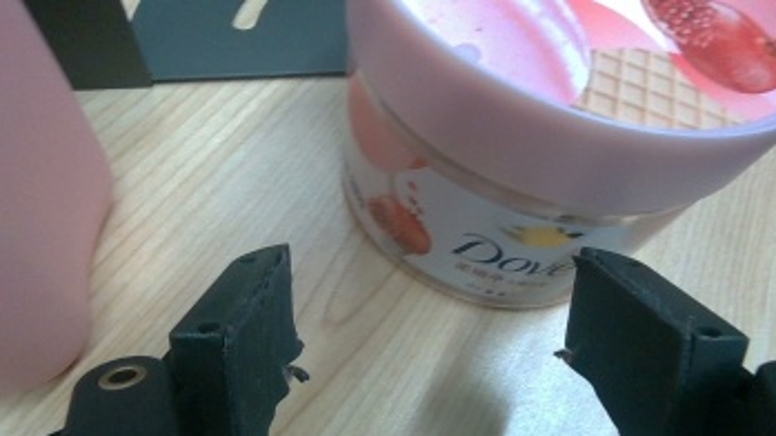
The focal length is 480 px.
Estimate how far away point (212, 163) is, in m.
0.141
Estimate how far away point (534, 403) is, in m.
0.122
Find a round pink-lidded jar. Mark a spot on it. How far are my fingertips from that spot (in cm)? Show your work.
Where the fingertips would meet: pixel (430, 299), depth ≈ 11.4 cm
Round pink-lidded jar: pixel (556, 116), depth ≈ 7.1 cm
Forward = object depth - fingertip depth = 7.1 - 11.4 = -4.3 cm
Right of the fingertips ≈ 1.5 cm
Down from the fingertips ≈ -3.0 cm
Distance = sqrt(forward^2 + right^2 + down^2) = sqrt((-4.3)^2 + 1.5^2 + (-3.0)^2) = 5.5 cm
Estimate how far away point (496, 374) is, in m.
0.124
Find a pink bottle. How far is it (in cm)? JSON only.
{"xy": [14, 172], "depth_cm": 8.3}
